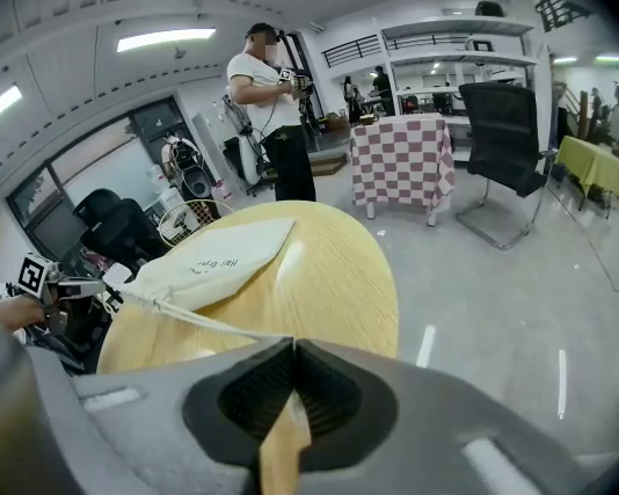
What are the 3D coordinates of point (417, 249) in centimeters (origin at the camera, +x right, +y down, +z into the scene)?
(78.4, 1.3, 118.0)

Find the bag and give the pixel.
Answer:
(212, 266)

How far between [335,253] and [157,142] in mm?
4184

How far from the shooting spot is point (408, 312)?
887 millimetres

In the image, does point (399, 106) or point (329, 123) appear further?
point (329, 123)

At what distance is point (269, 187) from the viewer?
338.0 centimetres

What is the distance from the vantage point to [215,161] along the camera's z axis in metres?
3.080

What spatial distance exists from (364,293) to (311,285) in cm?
6.5

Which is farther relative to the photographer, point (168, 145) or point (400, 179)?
point (168, 145)

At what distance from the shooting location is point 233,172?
3127 millimetres

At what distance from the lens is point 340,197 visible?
7.031ft

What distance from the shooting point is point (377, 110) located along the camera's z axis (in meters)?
3.761

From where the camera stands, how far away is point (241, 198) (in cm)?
329.8

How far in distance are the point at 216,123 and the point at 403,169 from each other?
339.5 centimetres

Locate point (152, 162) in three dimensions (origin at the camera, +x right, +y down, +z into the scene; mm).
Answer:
(-2924, -1647, 2395)

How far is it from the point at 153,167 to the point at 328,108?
644.3 cm

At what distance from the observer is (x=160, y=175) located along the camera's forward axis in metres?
2.199

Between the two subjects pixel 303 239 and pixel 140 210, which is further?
pixel 140 210

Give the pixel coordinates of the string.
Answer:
(208, 324)
